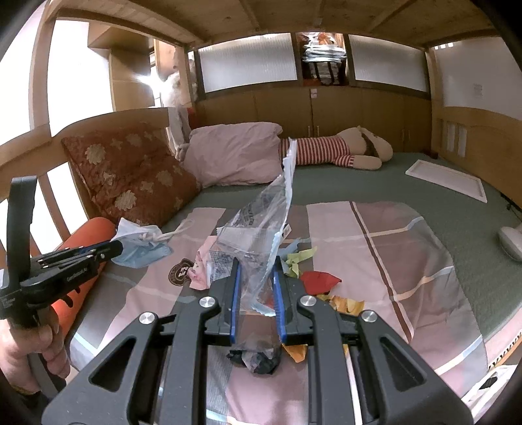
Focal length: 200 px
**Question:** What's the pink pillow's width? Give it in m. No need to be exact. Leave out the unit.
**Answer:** 0.47

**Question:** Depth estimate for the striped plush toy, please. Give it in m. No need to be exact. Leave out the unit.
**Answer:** 0.96

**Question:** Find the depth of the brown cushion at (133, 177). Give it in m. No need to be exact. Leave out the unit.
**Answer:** 0.57

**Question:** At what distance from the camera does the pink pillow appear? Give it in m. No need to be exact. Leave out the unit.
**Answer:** 0.93

